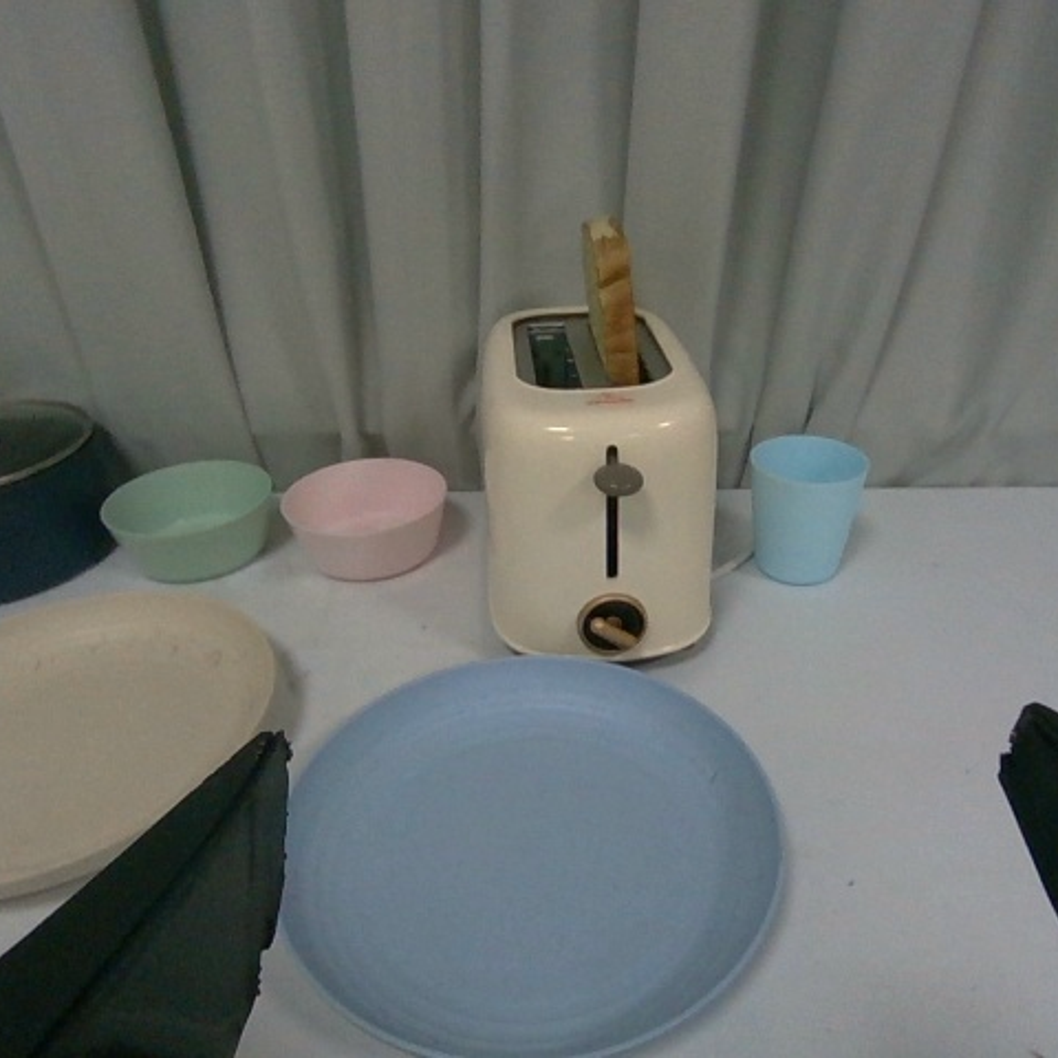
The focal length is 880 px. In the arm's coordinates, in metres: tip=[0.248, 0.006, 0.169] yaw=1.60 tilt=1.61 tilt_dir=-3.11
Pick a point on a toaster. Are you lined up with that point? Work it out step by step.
Toaster: at (596, 532)
Going straight down, the gripper lands: below the image
Offset right in the image ≈ 0.015 m
Offset up in the image ≈ 0.343 m
Image right, in the arm's axes = (cos(yaw), sin(yaw)) = (cos(1.60), sin(1.60)) = (-0.029, 1.000)
Image up, in the arm's axes = (-sin(yaw), cos(yaw)) = (-1.000, -0.029)
Move = offset right × image right + offset up × image up = 0.015 × (-0.029, 1.000) + 0.343 × (-1.000, -0.029) = (-0.343, 0.005) m
Target = tip + move = (0.248, 0.006) + (-0.343, 0.005) = (-0.095, 0.011) m
Length of the move = √((-0.343)² + 0.005²) = 0.343 m
Lined up (within 0.02 m)? 0.343 ≥ 0.02, so no
